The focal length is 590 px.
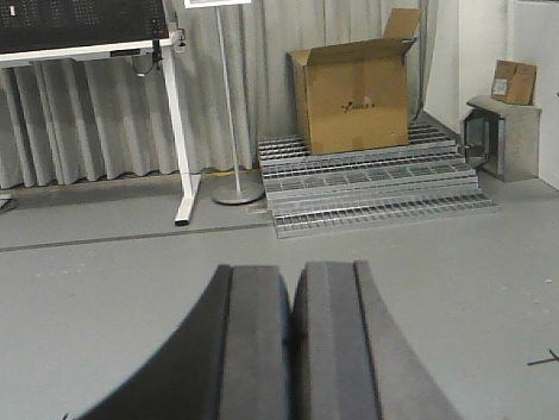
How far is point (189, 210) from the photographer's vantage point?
2.793m

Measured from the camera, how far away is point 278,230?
8.291 feet

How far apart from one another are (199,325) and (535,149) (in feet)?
10.015

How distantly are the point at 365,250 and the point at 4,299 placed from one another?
4.422 ft

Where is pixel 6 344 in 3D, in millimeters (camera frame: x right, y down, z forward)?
(-857, 418, 1926)

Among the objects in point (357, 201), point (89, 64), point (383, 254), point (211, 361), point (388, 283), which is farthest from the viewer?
point (89, 64)

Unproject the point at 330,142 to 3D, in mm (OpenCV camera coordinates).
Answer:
(242, -324, 2786)

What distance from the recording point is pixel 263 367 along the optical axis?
89 millimetres

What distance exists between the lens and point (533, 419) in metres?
1.409

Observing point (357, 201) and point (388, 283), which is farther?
point (357, 201)

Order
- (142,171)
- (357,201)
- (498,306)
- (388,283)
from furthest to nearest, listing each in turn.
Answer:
(142,171), (357,201), (388,283), (498,306)

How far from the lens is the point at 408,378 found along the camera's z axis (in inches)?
3.47

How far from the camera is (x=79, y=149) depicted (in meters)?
3.295

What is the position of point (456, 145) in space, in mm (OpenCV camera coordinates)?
(858, -312, 2825)

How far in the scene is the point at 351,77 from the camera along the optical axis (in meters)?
2.692

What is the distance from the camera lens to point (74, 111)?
10.468 ft

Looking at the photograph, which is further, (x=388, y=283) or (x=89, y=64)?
(x=89, y=64)

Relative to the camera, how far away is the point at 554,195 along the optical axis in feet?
8.689

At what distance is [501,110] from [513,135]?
13.5 cm

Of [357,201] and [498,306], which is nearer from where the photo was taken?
[498,306]

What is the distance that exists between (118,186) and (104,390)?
1.813 m

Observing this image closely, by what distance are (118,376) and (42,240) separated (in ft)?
3.908

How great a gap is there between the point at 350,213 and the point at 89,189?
1.540 m
